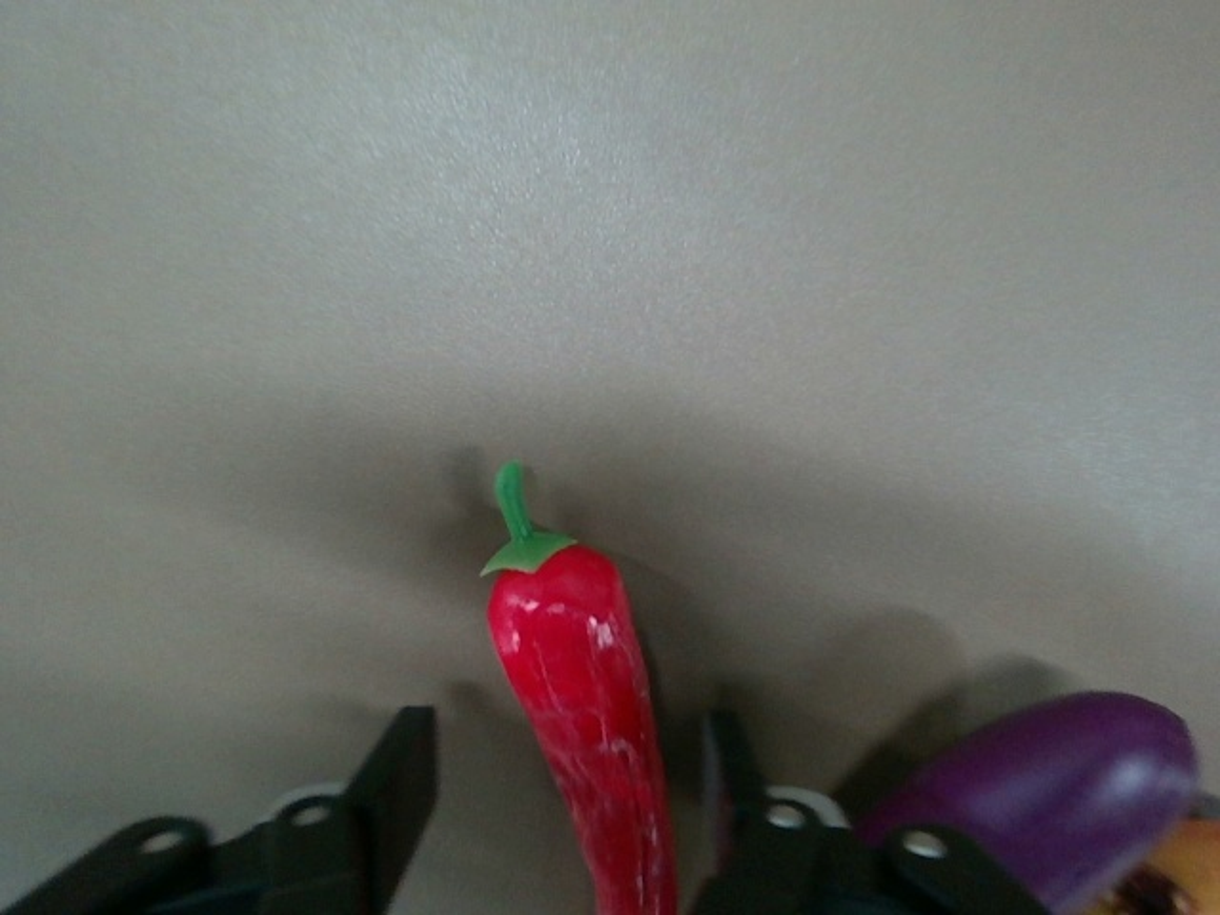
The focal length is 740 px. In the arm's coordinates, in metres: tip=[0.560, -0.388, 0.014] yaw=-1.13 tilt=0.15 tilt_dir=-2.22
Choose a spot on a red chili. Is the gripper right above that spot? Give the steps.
Red chili: at (565, 639)
Spot straight below the gripper: (569, 745)
Gap right in the picture ≈ -0.001 m
Gap up in the picture ≈ 0.028 m
Picture right, in the arm's axes = (cos(yaw), sin(yaw)) = (cos(-1.13), sin(-1.13)) = (0.427, -0.904)
Picture up, in the arm's axes = (-sin(yaw), cos(yaw)) = (0.904, 0.427)
Move = gap right × picture right + gap up × picture up = -0.001 × (0.427, -0.904) + 0.028 × (0.904, 0.427) = (0.025, 0.013) m
New position = tip + move = (0.560, -0.388) + (0.025, 0.013) = (0.585, -0.375) m
Length of the move = √(0.025² + 0.013²) = 0.028 m
Lined up (within 0.02 m)? 0.028 ≥ 0.02, so no
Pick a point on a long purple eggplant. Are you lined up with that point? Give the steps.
Long purple eggplant: at (1070, 786)
Spot straight below the gripper: (569, 745)
Gap right in the picture ≈ 0.098 m
Gap up in the picture ≈ 0.001 m
Picture right, in the arm's axes = (cos(yaw), sin(yaw)) = (cos(-1.13), sin(-1.13)) = (0.427, -0.904)
Picture up, in the arm's axes = (-sin(yaw), cos(yaw)) = (0.904, 0.427)
Move = gap right × picture right + gap up × picture up = 0.098 × (0.427, -0.904) + 0.001 × (0.904, 0.427) = (0.043, -0.088) m
New position = tip + move = (0.560, -0.388) + (0.043, -0.088) = (0.603, -0.476) m
Length of the move = √(0.043² + (-0.088)²) = 0.098 m
Lined up (within 0.02 m)? 0.098 ≥ 0.02, so no
